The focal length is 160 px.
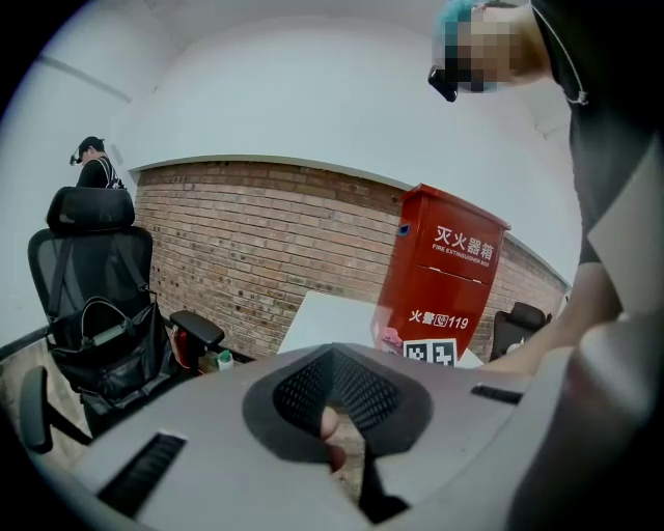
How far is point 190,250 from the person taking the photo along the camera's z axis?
913 mm

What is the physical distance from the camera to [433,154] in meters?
0.651

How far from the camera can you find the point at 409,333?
1.402ft

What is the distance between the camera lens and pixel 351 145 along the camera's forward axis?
66.3 cm

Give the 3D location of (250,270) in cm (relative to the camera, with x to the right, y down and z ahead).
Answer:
(-49.8, 2.5, 92.1)

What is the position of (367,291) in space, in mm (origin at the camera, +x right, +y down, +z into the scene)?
(226, 155, 922)

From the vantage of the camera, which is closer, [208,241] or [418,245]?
[418,245]

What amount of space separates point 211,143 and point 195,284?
3.175ft

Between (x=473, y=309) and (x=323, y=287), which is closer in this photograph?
(x=473, y=309)

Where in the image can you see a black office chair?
(99, 301)

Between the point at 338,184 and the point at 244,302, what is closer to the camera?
the point at 338,184

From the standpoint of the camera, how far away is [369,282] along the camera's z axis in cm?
91.2

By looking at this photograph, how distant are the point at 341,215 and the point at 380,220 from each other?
22.1 centimetres

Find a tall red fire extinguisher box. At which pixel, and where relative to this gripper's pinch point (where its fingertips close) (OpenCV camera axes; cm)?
[440,275], offset (30.8, -2.7, 28.6)

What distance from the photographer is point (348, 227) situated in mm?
864

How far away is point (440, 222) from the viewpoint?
0.376 meters

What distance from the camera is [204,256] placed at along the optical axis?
3.005 ft

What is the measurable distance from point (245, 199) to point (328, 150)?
564mm

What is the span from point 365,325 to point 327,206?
2.125ft
